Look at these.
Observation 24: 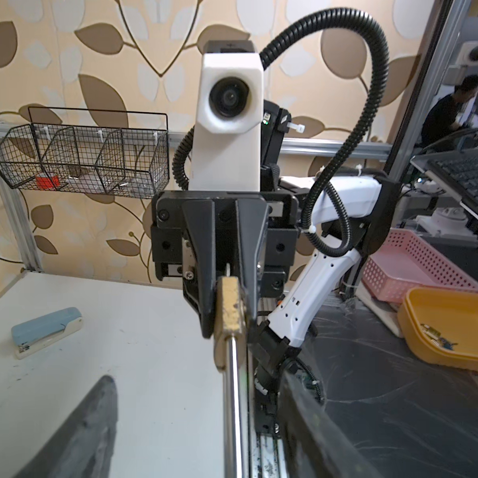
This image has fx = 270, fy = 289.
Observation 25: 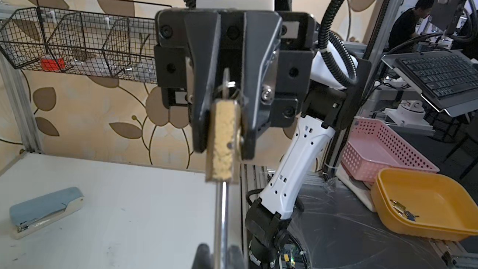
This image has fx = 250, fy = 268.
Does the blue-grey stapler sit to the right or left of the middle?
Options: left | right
left
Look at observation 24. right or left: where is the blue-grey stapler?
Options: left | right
left
